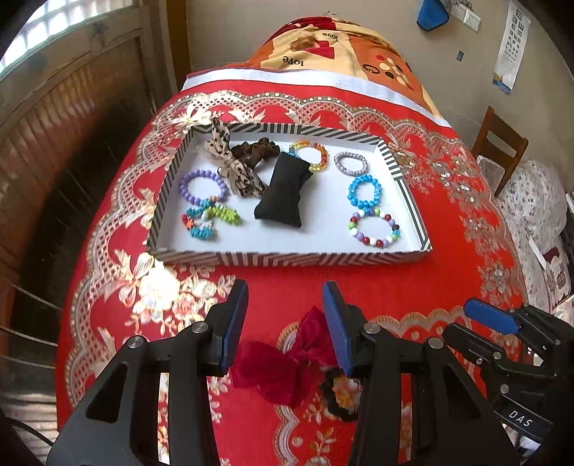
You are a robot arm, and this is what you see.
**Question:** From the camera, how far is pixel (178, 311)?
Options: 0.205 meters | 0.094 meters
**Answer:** 0.205 meters

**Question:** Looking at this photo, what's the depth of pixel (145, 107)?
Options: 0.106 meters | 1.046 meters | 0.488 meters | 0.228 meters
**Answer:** 0.488 meters

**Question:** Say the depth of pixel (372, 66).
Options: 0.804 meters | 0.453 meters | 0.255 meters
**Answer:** 0.453 meters

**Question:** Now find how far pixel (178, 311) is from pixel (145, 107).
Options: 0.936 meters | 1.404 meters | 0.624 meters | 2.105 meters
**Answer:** 0.624 meters

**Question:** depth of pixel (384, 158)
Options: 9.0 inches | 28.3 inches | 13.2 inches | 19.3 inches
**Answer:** 13.2 inches

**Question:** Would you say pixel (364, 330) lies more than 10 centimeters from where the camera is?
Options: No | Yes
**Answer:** No

